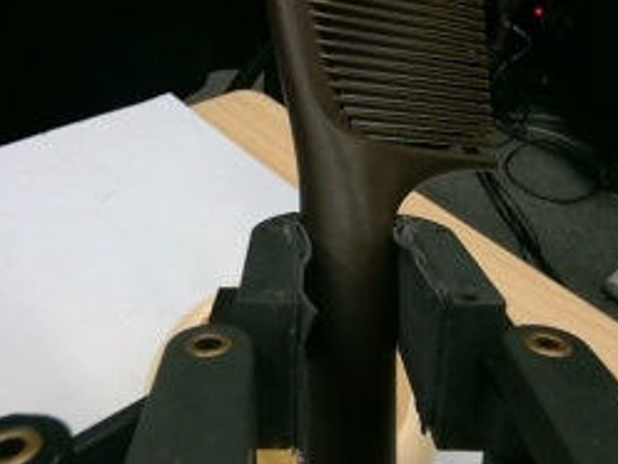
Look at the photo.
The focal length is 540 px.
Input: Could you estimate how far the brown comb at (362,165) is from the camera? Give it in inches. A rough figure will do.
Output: 3 in
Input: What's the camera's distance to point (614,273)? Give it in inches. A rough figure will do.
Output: 50 in
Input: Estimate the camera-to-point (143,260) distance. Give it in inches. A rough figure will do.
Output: 14 in
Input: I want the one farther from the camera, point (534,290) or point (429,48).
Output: point (534,290)
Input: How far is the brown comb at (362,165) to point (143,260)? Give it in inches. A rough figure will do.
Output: 11 in
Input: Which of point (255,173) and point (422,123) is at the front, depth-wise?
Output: point (422,123)
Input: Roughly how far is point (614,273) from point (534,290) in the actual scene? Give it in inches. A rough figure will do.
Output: 42 in
